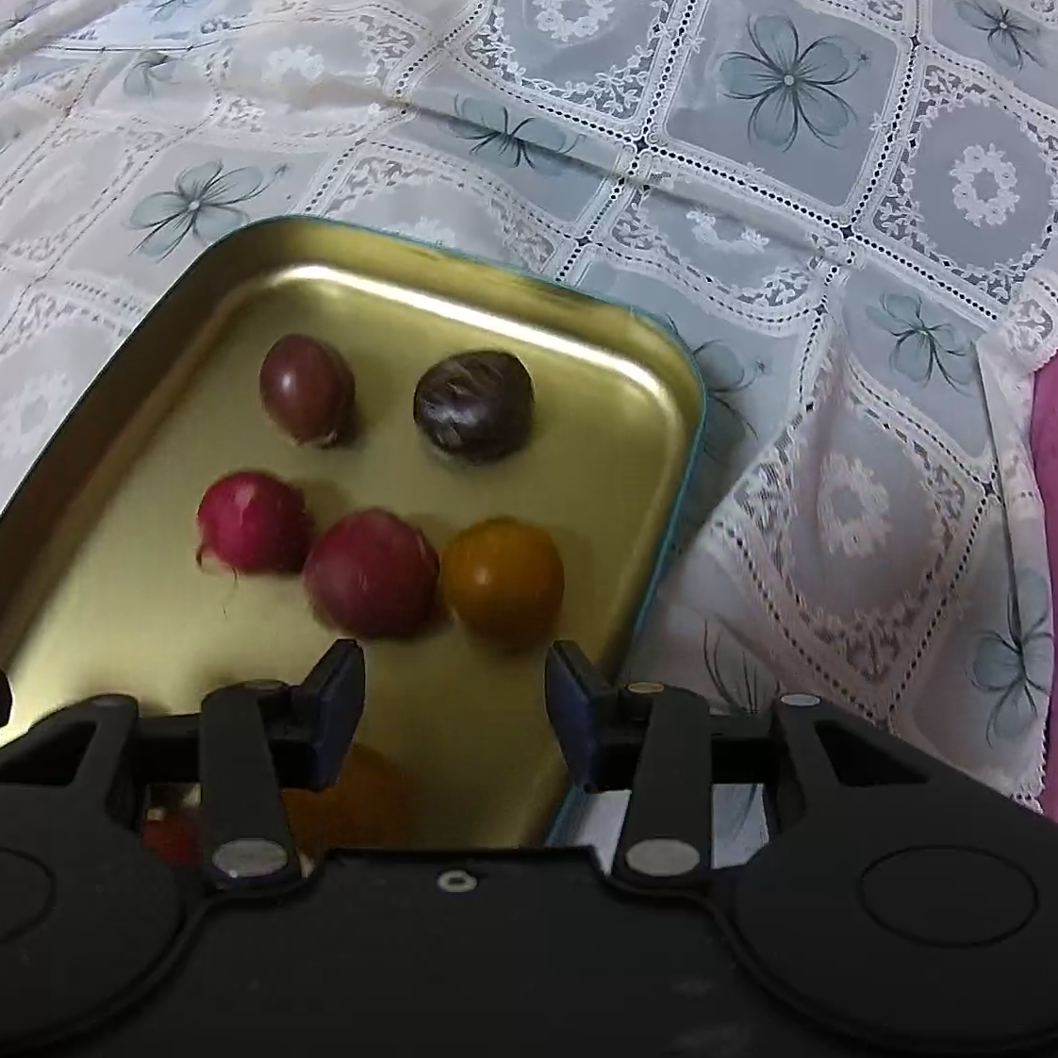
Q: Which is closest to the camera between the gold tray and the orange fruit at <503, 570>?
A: The orange fruit.
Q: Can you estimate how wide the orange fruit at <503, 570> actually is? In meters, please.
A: 0.036 metres.
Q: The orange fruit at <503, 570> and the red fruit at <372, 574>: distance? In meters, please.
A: 0.037 metres.
